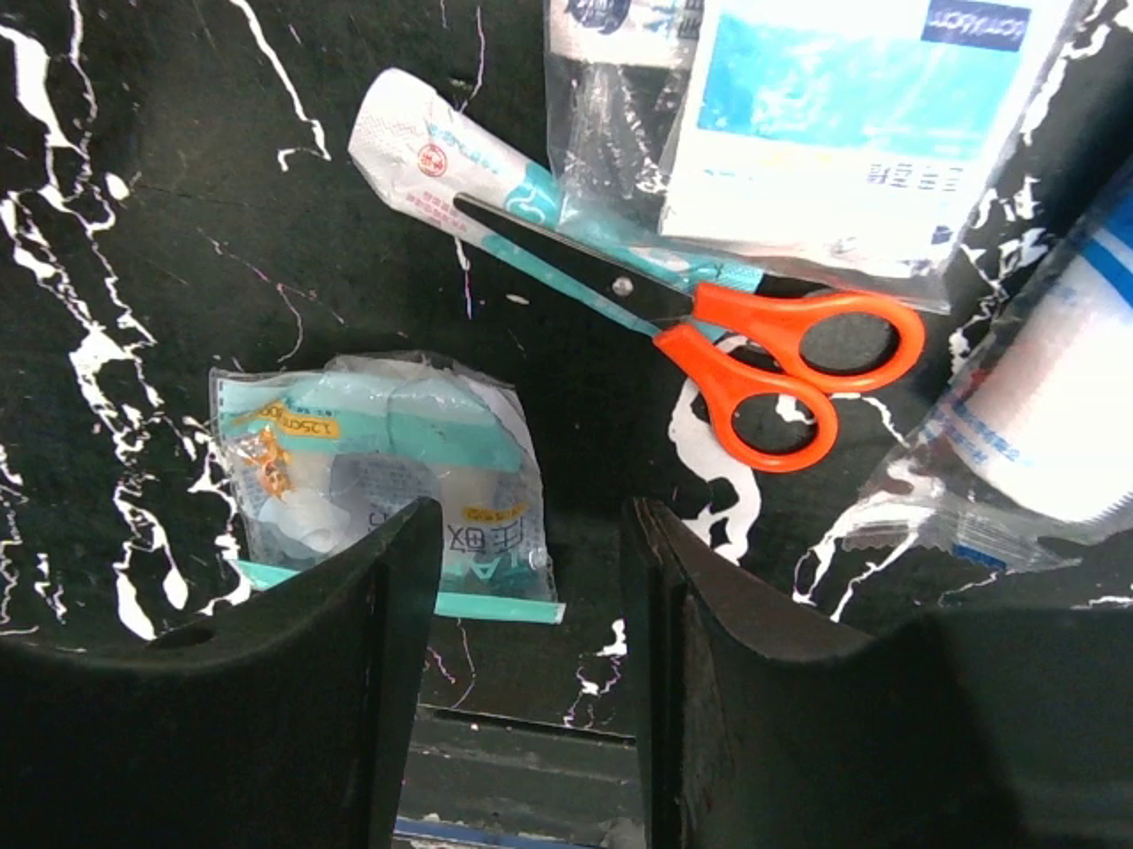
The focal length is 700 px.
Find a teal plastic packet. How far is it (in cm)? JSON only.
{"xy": [328, 450], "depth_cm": 14.5}
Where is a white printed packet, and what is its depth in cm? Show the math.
Location: (847, 128)
Edge pixels: (688, 94), (1012, 143)
Span in pixels = sqrt((1012 - 688)**2 + (143 - 94)**2) = 328 px
Physical span ~ 5.1 cm
Distance from the camera = focal length * physical span / span in pixels = 700 * 5.1 / 328 = 10.9 cm
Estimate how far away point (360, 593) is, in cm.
8.9
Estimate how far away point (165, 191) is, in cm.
13.2
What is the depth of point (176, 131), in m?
0.126
